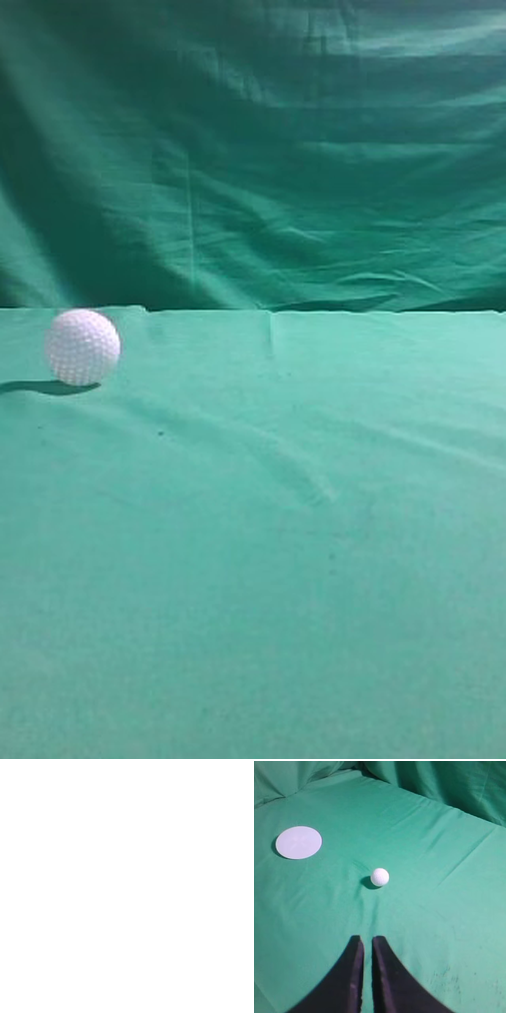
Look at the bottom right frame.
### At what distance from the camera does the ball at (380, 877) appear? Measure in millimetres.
544

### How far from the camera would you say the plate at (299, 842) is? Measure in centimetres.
67.4

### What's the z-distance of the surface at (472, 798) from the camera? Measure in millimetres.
747

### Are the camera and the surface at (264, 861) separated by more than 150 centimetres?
no

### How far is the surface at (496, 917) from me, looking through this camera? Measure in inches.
20.1

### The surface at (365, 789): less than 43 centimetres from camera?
no

